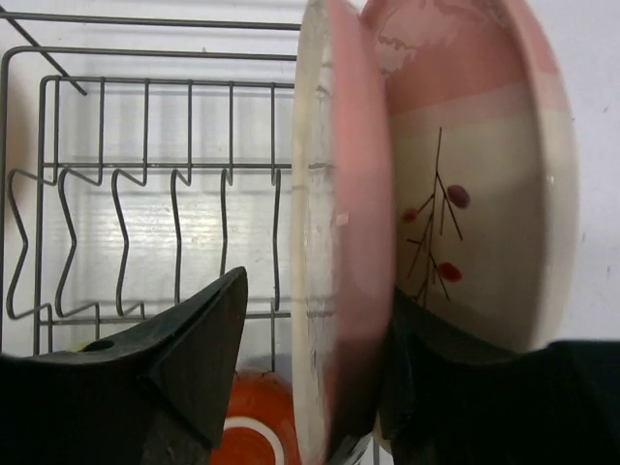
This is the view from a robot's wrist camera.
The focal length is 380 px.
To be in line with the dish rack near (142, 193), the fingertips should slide 12.8 centimetres left.
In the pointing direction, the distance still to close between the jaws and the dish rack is 12.3 centimetres.
